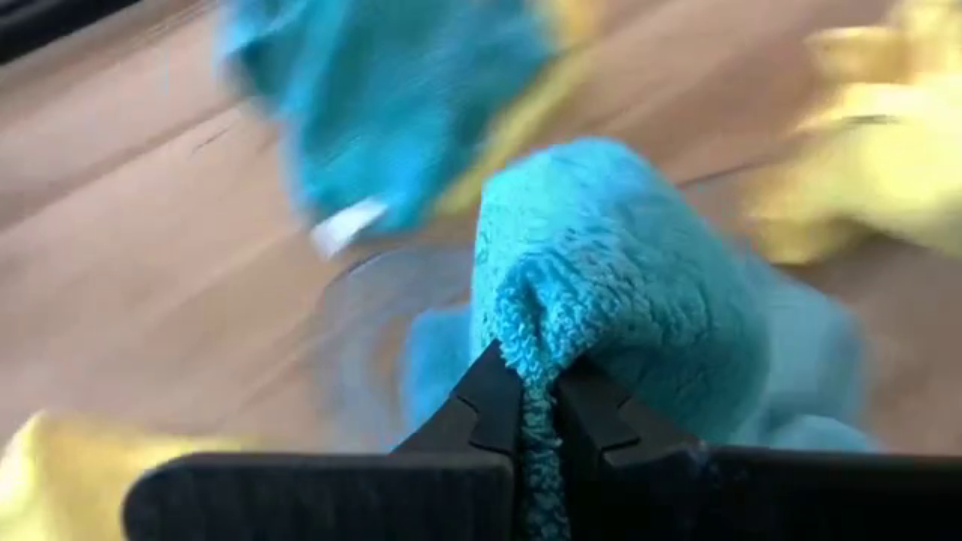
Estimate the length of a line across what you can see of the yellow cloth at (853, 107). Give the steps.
Real size ~ 13.2 cm
Edge pixels: (853, 29), (853, 241)
Apparent size = 241 - 29 = 212 px
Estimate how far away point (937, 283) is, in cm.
29.9
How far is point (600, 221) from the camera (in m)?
0.11
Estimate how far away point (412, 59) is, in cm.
25.7
